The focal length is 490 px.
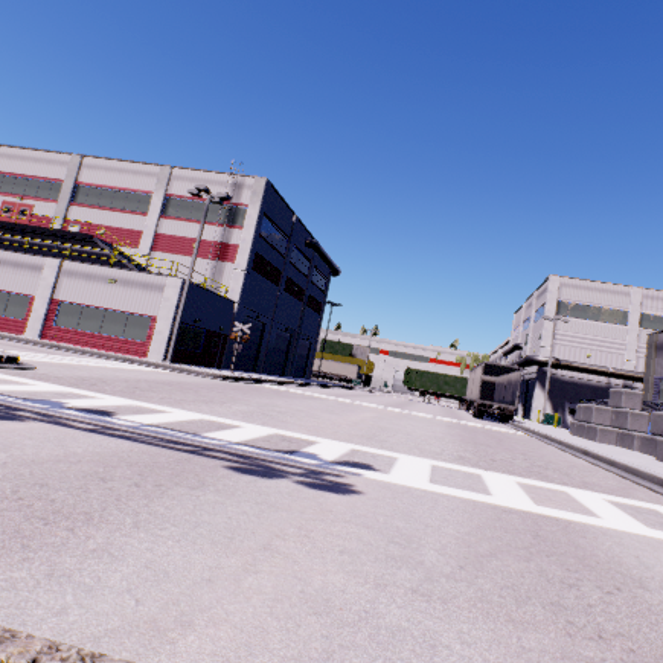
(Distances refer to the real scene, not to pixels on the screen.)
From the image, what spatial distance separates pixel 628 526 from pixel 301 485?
4.11 metres

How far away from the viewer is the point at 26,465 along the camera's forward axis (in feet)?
14.5

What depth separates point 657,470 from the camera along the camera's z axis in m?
12.1

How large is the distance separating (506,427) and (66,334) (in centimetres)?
2669

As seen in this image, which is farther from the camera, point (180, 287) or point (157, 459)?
point (180, 287)

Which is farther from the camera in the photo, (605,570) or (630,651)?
(605,570)

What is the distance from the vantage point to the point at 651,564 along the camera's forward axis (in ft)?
14.1

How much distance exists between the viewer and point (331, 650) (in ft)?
7.33

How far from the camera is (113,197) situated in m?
41.0

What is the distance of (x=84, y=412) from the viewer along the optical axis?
7.76m

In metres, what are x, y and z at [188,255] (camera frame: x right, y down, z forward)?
(-10.80, -5.97, 38.74)

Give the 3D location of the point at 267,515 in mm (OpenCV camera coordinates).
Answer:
(-481, 1455, 4037)

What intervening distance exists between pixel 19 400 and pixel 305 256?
4429 cm

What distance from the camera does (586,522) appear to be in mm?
5687

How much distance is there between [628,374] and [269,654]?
50474 millimetres

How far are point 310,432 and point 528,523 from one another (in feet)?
17.8

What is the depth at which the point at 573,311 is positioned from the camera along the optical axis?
47.0 m

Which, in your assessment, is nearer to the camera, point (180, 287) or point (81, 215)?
point (180, 287)

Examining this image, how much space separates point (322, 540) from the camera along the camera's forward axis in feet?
12.0

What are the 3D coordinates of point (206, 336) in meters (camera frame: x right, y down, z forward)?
(-8.15, 0.22, 33.81)

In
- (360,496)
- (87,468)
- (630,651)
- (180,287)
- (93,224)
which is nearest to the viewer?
(630,651)

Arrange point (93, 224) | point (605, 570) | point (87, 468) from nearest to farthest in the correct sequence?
point (605, 570), point (87, 468), point (93, 224)

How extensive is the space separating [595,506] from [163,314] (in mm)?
26419
